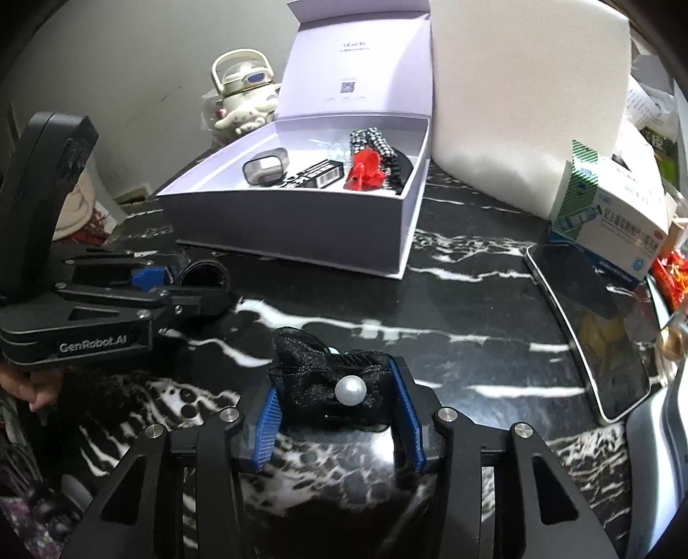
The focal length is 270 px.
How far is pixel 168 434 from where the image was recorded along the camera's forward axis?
6.4 cm

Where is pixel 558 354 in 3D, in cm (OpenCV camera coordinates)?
(13.3, 3.7, 11.7)

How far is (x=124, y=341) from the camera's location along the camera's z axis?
0.087 meters

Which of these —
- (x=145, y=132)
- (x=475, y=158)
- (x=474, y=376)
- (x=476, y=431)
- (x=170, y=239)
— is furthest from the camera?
(x=145, y=132)

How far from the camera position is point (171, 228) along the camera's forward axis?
26.2 cm

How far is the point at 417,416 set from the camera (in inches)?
3.00

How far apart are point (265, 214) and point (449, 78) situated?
25.6 cm

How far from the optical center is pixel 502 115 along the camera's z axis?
0.571 ft

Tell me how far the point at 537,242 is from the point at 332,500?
24.0 centimetres

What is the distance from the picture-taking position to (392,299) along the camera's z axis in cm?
16.0

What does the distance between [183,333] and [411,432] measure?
0.157 meters

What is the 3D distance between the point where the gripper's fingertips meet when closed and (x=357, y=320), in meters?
0.033

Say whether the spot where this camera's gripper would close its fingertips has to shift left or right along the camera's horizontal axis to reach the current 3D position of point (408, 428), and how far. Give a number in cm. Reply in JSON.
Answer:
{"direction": "right", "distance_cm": 2.2}

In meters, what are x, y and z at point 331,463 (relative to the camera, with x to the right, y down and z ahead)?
(-0.003, 0.077, 0.102)

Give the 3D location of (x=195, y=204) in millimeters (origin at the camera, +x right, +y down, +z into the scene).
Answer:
(-117, -73, 183)

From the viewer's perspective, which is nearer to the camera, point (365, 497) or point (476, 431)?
point (476, 431)

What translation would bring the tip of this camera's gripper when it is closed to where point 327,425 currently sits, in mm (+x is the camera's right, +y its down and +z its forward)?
(-6, 26, -15)

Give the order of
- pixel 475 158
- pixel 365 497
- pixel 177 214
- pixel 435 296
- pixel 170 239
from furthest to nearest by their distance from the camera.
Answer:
pixel 170 239, pixel 475 158, pixel 177 214, pixel 435 296, pixel 365 497

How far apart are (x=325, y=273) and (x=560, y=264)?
7.23 inches

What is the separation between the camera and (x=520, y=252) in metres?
0.175

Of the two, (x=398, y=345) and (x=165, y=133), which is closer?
(x=398, y=345)

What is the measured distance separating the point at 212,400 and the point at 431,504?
0.123 metres

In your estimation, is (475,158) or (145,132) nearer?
(475,158)

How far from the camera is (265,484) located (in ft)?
0.315

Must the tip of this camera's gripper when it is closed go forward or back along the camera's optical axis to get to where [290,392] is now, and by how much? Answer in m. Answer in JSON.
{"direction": "back", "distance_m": 0.032}

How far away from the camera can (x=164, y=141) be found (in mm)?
613

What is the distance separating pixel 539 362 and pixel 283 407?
139 mm
